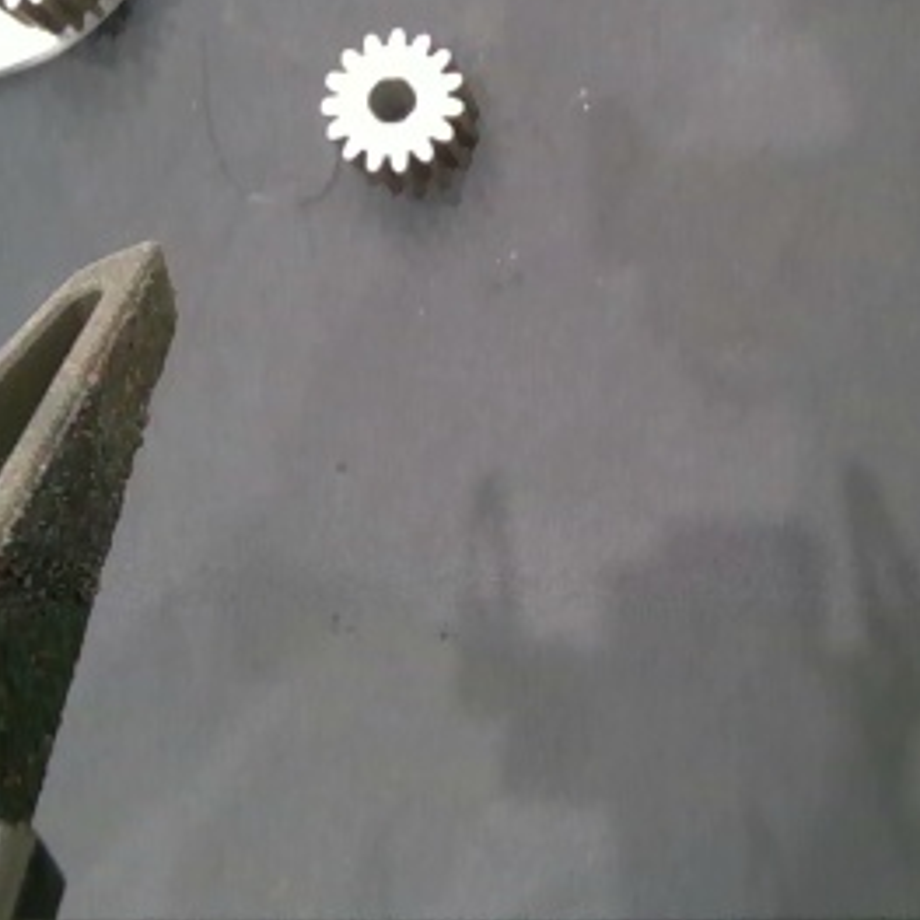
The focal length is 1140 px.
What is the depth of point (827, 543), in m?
0.312
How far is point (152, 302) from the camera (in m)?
0.119
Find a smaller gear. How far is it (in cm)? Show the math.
Position in the image: (400, 106)
Opposite edges: (360, 50), (443, 180)
Apparent size = sqrt((443 - 360)^2 + (180 - 50)^2) = 154 px
Actual size: about 4.4 cm
Distance = focal length * actual size / apparent size = 1140 * 4.4 / 154 = 32.6 cm
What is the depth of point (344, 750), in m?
0.327
